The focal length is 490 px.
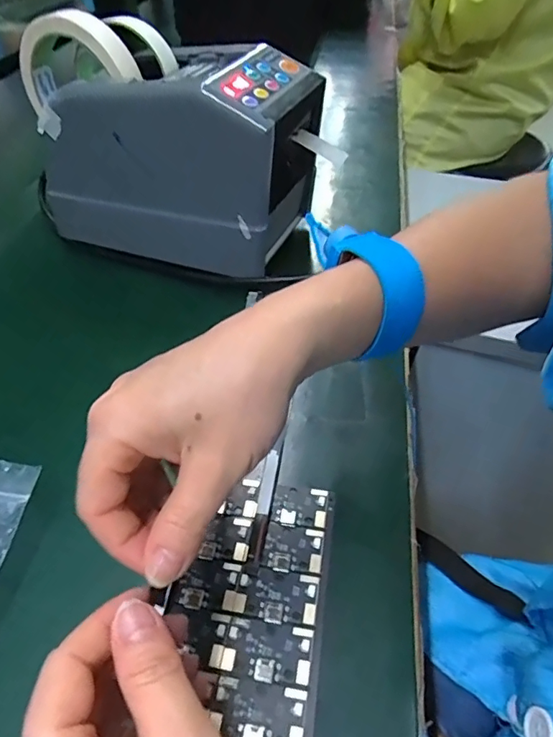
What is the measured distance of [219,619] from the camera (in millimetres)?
210

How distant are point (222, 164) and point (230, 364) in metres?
0.222

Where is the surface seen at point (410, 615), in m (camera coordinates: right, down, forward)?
(0.057, 0.106, 0.210)

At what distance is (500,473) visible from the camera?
0.690m

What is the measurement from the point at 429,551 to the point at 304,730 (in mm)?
317

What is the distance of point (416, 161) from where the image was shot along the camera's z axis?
1.002 meters

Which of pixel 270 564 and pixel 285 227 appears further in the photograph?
pixel 285 227

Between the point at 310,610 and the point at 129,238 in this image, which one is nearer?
the point at 310,610

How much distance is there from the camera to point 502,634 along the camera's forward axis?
1.205 feet

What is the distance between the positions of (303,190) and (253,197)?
92 mm

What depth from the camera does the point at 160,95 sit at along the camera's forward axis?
304 millimetres

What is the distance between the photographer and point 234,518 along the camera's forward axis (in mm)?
242

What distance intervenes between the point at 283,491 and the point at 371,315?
11.7cm

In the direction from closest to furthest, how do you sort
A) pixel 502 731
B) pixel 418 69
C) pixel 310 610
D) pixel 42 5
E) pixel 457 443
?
pixel 310 610
pixel 502 731
pixel 457 443
pixel 418 69
pixel 42 5

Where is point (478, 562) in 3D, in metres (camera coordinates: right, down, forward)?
(0.181, 0.175, 0.441)

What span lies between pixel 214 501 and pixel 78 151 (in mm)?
311

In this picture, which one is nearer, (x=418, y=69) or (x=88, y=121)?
(x=88, y=121)

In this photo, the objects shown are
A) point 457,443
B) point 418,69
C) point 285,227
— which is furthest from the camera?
point 418,69

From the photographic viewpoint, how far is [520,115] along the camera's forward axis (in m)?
0.944

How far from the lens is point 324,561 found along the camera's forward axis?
0.227 metres

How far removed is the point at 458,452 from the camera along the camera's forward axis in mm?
694

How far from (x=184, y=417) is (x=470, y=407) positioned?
0.568 metres

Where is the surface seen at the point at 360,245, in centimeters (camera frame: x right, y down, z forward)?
(3.2, -4.7, 19.0)
